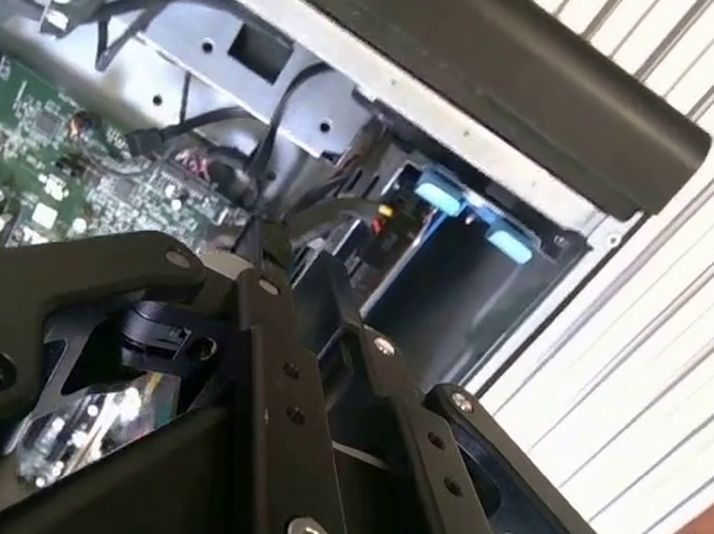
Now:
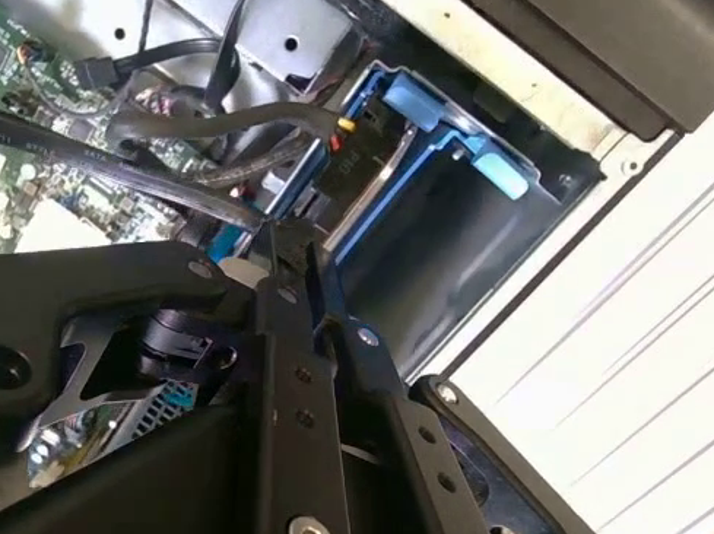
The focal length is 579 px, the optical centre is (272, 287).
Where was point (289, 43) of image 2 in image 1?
[323, 126]
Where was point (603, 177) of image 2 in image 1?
[591, 248]
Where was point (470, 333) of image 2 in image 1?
[490, 369]
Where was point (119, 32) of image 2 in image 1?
[156, 99]
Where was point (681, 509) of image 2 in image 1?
[671, 491]
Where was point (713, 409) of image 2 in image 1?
[695, 402]
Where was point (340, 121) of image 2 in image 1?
[380, 209]
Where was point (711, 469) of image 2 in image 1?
[696, 454]
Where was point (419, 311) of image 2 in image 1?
[442, 344]
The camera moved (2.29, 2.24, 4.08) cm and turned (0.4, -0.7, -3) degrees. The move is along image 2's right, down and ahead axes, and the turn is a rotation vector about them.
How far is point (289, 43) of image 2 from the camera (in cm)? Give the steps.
Match in image 1: (323, 126)
Lens distortion: small
Without the rotation = (323, 126) rotated by (-0.4, 0.7, 3) degrees = (338, 133)
Shift in y = 133 − 43 = 90 px
Pixels from centre = 133 − 287 = -154 px
Depth = (focal length × move down − pixels from centre × move ahead) ÷ shift = (579 × 2.24 − (-154) × 4.08) ÷ 90 = (1296.96 − (-628.32)) ÷ 90 = 1925.28 ÷ 90 = 21.4 cm
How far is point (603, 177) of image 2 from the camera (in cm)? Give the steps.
Match in image 1: (591, 248)
Lens distortion: small
Without the rotation = (591, 248) rotated by (-0.4, 0.7, 3) degrees = (602, 269)
Shift in y = 269 − 177 = 92 px
Pixels from centre = 269 − 287 = -18 px
Depth = (focal length × move down − pixels from centre × move ahead) ÷ shift = (579 × 2.24 − (-18) × 4.08) ÷ 92 = (1296.96 − (-73.44)) ÷ 92 = 1370.4 ÷ 92 = 14.9 cm
